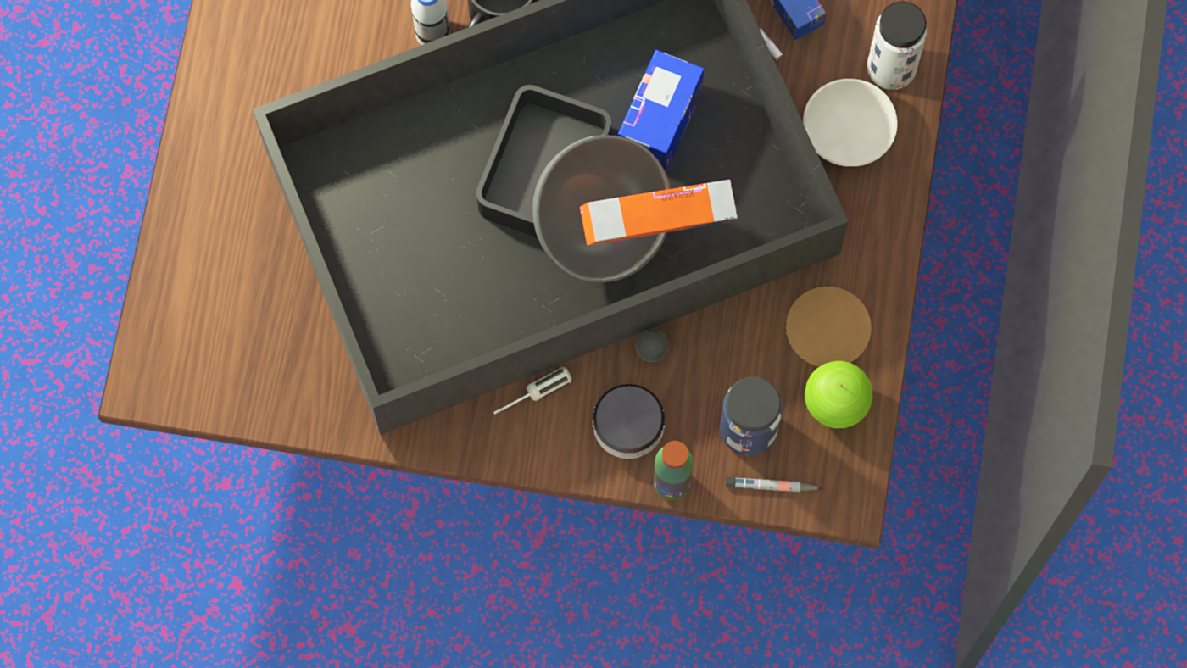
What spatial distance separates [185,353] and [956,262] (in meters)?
1.264

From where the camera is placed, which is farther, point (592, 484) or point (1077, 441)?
point (592, 484)

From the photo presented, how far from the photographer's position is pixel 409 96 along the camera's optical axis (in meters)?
3.566

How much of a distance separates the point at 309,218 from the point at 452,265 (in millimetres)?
186

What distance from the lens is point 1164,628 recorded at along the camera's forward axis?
159.51 inches

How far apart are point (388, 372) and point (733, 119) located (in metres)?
0.530

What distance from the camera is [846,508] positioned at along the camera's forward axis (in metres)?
3.420

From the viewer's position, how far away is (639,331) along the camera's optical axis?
3.479 metres

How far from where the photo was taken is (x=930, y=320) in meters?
4.185

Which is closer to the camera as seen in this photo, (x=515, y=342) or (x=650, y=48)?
(x=515, y=342)

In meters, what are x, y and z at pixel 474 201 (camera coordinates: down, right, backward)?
(-0.162, -0.146, -3.531)

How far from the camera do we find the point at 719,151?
11.646 feet

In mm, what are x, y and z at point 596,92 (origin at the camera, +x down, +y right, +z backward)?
(-299, 4, -3573)

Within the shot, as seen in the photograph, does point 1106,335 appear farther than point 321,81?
No

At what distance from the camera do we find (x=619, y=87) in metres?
3.574

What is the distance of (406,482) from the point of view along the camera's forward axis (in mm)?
4115

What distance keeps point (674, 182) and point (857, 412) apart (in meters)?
0.377
